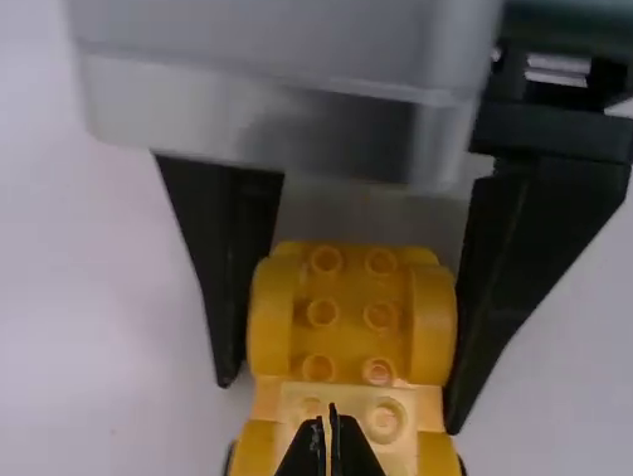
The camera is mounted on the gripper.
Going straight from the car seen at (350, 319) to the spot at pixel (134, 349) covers 7.3 cm.
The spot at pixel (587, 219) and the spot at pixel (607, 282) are 8.1 cm apart.
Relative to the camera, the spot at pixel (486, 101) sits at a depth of 9.6 cm.
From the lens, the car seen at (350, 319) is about 12.5 cm away.
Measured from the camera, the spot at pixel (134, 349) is 15.3 cm away.
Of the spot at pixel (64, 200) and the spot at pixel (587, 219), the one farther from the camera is the spot at pixel (64, 200).
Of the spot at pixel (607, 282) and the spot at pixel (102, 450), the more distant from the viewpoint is the spot at pixel (607, 282).
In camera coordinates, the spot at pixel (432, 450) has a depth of 11.2 cm.
